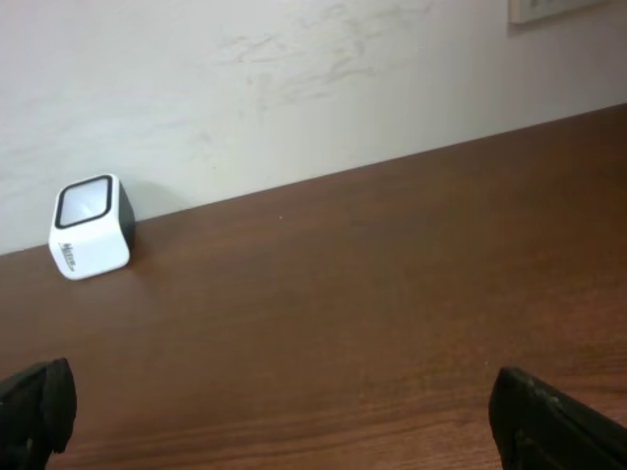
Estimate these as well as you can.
Estimate how far from the lens point column 378, row 341 is. [m] Round it. Number only.
Answer:
0.33
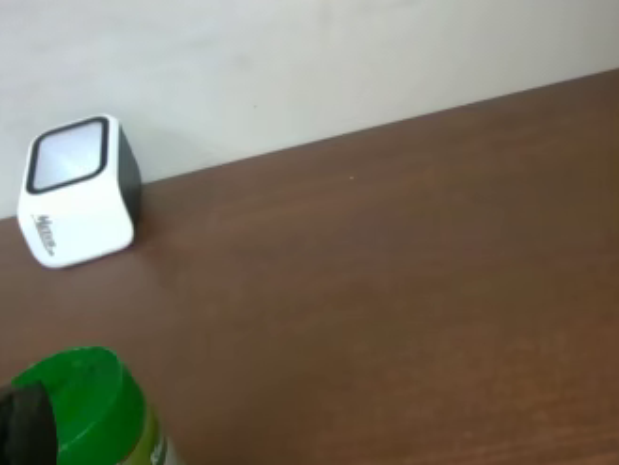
Estimate how far from the lens point column 311, row 422 is. [m] Round it. Number only.
Answer:
0.32
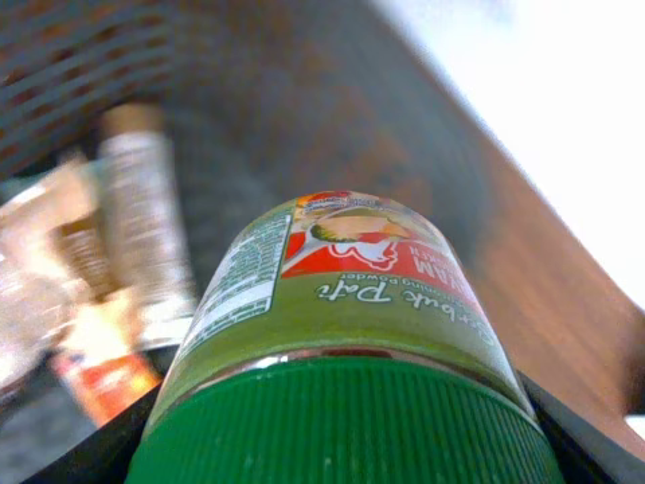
Estimate how far from the lens point column 274, row 109 is. [m] Round it. Number only.
Answer:
0.52
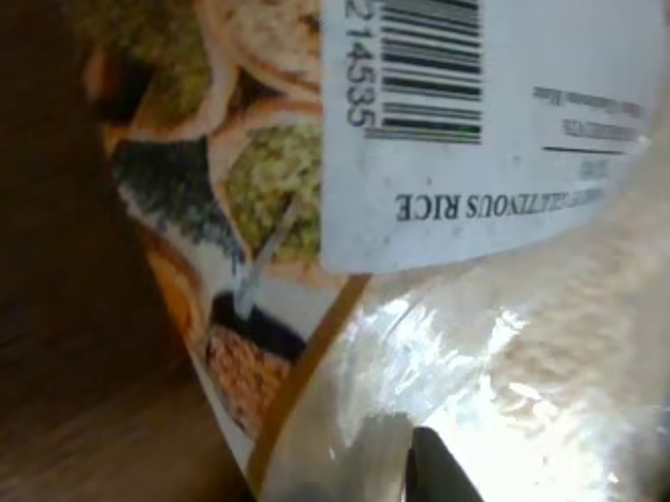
Estimate how far from the lens point column 196, row 192 is. [m] Round it. Number only.
Answer:
0.10
